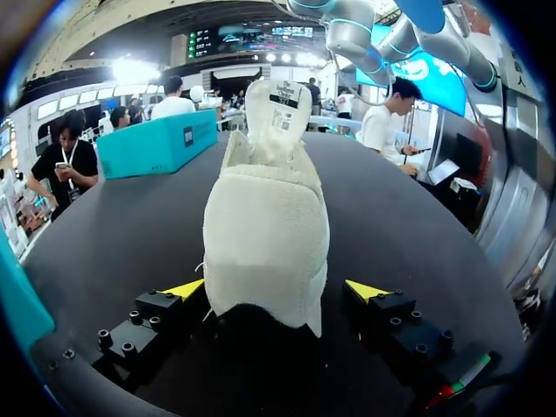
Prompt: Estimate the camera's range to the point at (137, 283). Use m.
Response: 0.140 metres

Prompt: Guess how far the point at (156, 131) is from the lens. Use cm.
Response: 33.3 centimetres

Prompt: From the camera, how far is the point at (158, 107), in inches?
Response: 45.6 inches

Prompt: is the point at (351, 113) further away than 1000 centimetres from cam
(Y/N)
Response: N

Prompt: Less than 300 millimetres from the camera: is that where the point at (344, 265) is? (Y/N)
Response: Y

